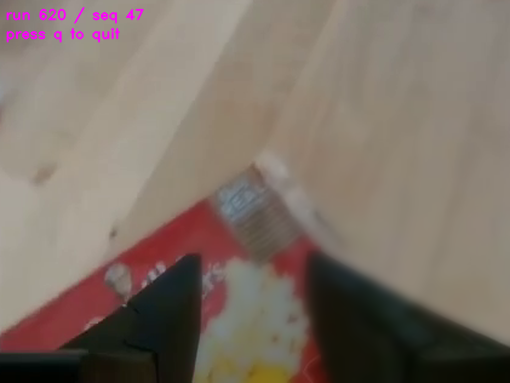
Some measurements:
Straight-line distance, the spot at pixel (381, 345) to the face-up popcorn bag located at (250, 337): 101 mm.
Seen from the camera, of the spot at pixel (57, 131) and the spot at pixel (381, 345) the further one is the spot at pixel (57, 131).
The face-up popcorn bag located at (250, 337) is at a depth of 158 mm.
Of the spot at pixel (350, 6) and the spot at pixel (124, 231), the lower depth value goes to the spot at pixel (124, 231).
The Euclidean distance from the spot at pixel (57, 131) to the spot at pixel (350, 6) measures 192 mm.
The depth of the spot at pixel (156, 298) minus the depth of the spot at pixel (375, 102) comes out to -152 mm.
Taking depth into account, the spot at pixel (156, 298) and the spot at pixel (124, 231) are 119 mm apart.
